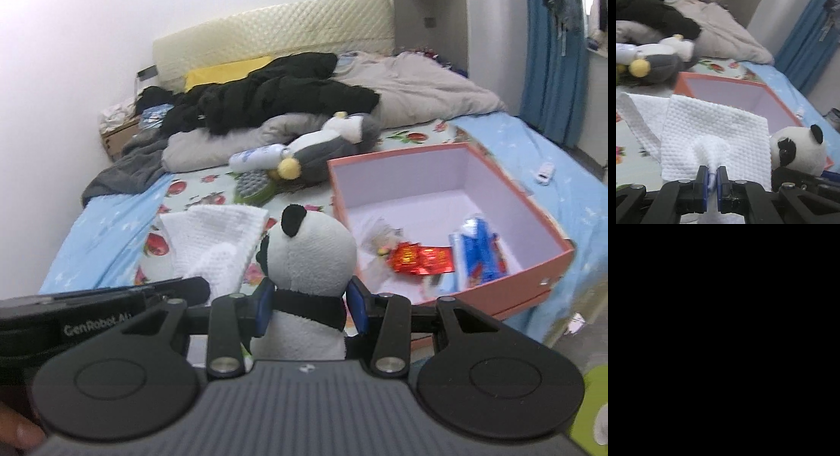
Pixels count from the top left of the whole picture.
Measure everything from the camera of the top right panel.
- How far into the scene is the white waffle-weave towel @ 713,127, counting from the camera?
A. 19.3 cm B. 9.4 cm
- A
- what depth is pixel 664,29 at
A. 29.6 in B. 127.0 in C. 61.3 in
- A
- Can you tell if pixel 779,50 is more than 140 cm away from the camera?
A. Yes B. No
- A
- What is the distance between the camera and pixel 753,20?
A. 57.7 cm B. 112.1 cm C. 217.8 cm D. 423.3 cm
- C
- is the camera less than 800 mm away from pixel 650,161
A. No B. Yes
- B
